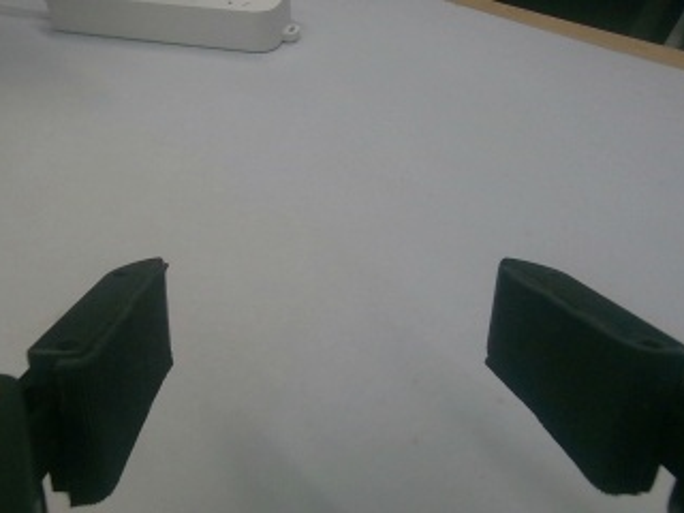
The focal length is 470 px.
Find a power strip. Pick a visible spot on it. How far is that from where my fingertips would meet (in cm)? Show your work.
Where the fingertips would meet: pixel (313, 283), depth ≈ 11.2 cm
Power strip: pixel (249, 26), depth ≈ 35.1 cm
Ahead = object depth − fingertip depth = 35.1 − 11.2 = 23.9 cm
Right of the fingertips ≈ -3.0 cm
Down from the fingertips ≈ -18.0 cm
Distance = √(ahead² + right² + down²) = √(23.9² + (-3.0)² + (-18.0)²) = 30.1 cm
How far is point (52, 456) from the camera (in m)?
0.062
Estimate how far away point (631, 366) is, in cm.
6.7
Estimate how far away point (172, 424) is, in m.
0.156
